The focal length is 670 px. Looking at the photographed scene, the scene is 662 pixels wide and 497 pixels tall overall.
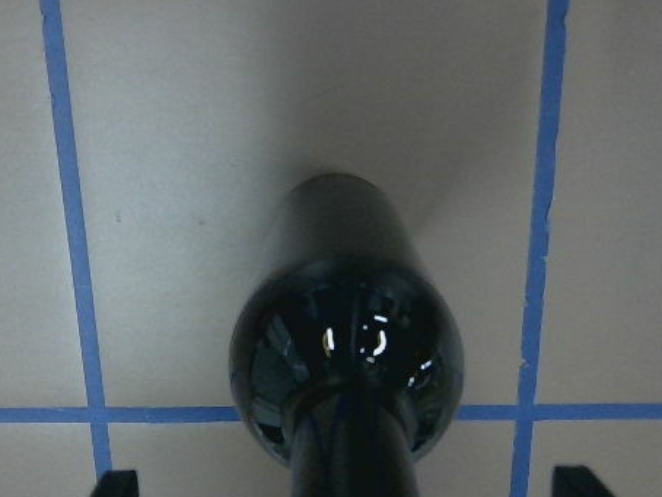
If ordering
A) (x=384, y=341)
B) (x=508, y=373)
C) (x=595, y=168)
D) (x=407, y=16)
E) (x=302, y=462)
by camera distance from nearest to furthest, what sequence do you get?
(x=302, y=462) → (x=384, y=341) → (x=407, y=16) → (x=595, y=168) → (x=508, y=373)

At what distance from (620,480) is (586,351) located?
0.277ft

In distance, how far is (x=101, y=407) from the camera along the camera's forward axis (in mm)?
381

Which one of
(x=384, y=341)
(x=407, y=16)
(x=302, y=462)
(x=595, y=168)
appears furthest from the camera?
(x=595, y=168)

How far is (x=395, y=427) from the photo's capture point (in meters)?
0.164

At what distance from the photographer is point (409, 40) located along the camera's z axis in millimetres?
323

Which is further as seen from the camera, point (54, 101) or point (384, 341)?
point (54, 101)

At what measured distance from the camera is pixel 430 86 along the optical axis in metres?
0.330

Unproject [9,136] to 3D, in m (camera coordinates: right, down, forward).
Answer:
(-0.164, -0.057, 0.334)

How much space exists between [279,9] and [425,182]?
111 millimetres

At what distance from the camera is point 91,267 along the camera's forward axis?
1.167 ft

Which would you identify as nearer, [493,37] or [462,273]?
[493,37]

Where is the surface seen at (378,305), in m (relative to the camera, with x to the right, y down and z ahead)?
(0.013, 0.016, 0.192)

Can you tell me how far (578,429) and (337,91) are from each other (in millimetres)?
230

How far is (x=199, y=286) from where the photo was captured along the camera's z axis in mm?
359

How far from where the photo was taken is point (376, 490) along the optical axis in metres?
0.136

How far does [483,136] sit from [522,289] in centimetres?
8.4

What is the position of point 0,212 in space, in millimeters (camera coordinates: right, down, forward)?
(-174, -19, 346)

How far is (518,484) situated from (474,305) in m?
0.114

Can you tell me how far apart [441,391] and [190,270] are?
0.196 m

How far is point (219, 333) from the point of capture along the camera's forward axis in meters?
0.368

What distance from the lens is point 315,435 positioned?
6.35 inches

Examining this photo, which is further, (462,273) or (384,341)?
(462,273)
